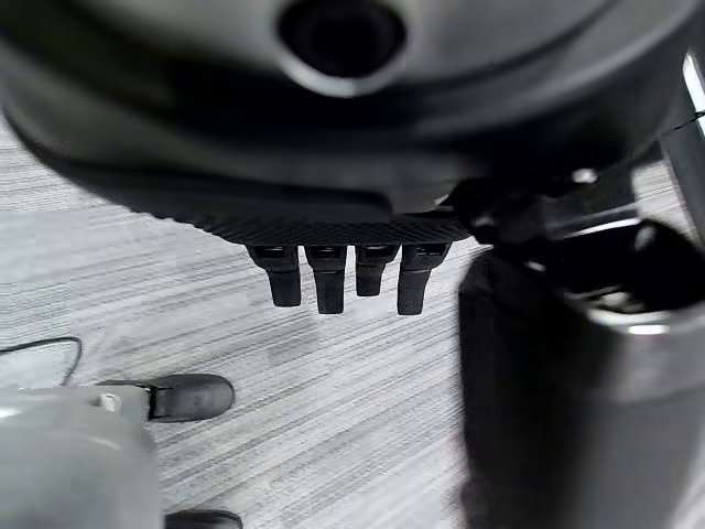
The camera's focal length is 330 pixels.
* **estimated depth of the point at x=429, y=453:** 66.4 cm
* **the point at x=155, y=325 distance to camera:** 52.6 cm
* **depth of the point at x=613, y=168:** 6.2 cm
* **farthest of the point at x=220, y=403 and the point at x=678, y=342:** the point at x=220, y=403
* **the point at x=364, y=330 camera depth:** 63.3 cm
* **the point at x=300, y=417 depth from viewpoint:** 58.3 cm
